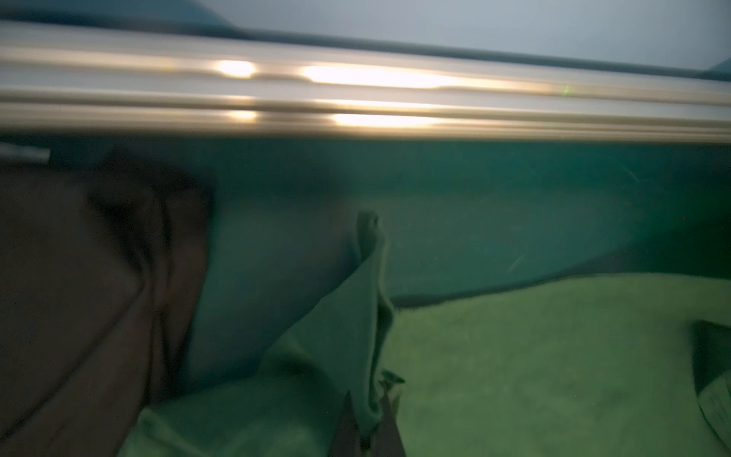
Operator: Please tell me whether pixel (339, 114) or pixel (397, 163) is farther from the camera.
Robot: pixel (397, 163)
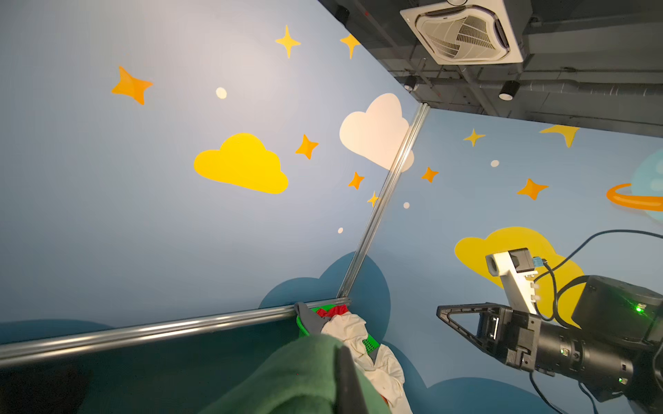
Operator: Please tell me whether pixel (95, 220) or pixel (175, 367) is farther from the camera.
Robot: pixel (175, 367)
